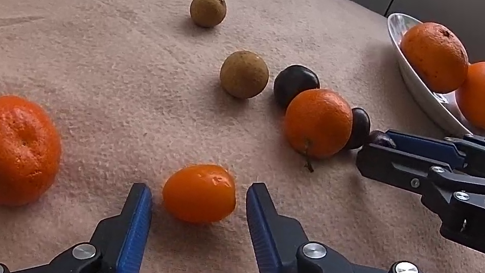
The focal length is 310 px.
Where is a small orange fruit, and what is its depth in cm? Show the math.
Location: (199, 192)
Opposite edges: (161, 195), (236, 192)
Size in pixels = sqrt((236 - 161)^2 + (195 - 192)^2) = 75 px
True size: about 2.8 cm
Depth = focal length * true size / size in pixels = 310 * 2.8 / 75 = 11.6 cm
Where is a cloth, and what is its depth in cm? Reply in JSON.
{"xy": [102, 57], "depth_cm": 16.9}
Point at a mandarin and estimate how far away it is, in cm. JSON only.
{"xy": [10, 150], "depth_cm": 9.0}
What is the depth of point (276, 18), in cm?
24.8
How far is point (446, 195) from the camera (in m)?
0.100
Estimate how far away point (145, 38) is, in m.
0.189
